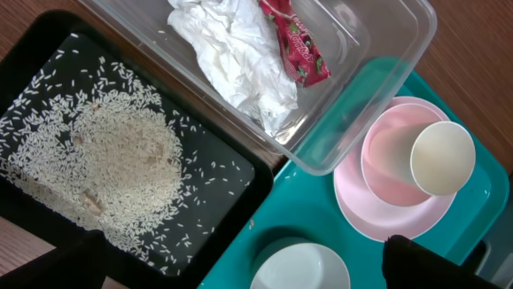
Q: How far from the camera would you say the cup at <422, 153> is (cm)?
A: 30.6
Q: teleop here, will the cup at <422, 153> fit between the pads at 10 cm open?
A: Yes.
